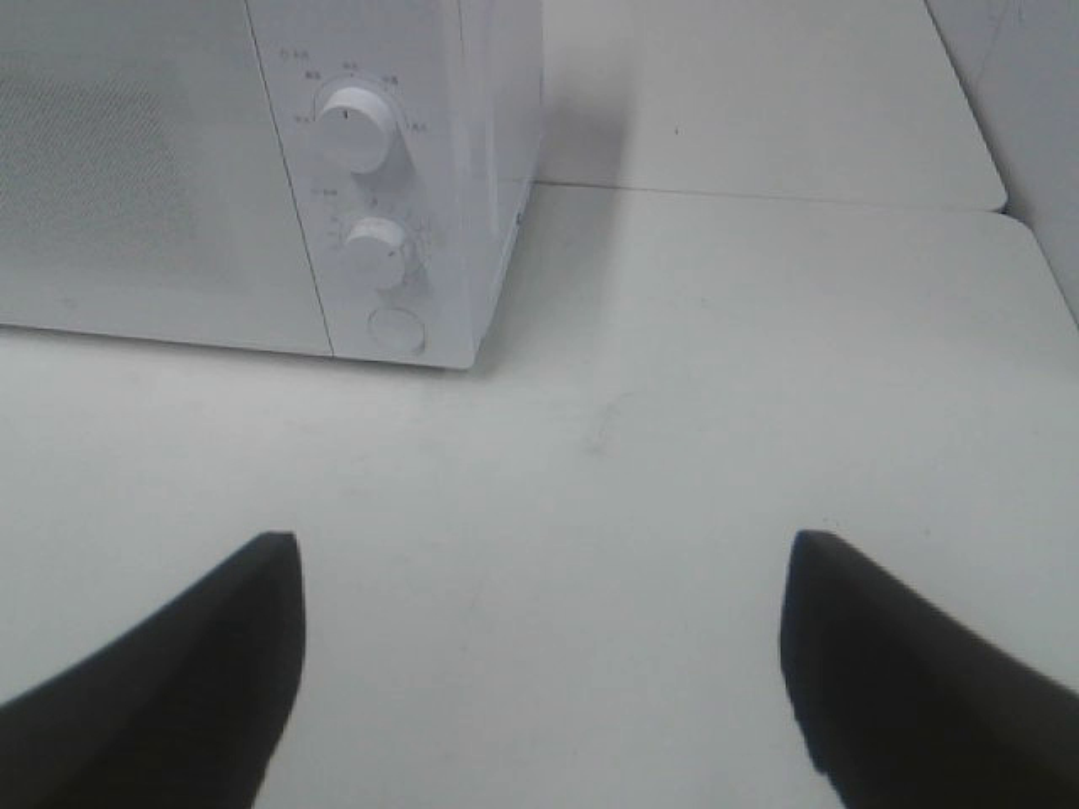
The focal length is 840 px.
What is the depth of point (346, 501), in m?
0.479
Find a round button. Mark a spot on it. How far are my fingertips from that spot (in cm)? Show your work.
Where the fingertips would meet: pixel (541, 592), depth ≈ 12.0 cm
Round button: pixel (354, 117), depth ≈ 40.2 cm
Ahead = object depth - fingertip depth = 40.2 - 12.0 = 28.2 cm
Right of the fingertips ≈ -8.8 cm
Down from the fingertips ≈ -15.3 cm
Distance = √(ahead² + right² + down²) = √(28.2² + (-8.8)² + (-15.3)²) = 33.3 cm
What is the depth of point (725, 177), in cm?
71.9
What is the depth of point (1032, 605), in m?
0.424
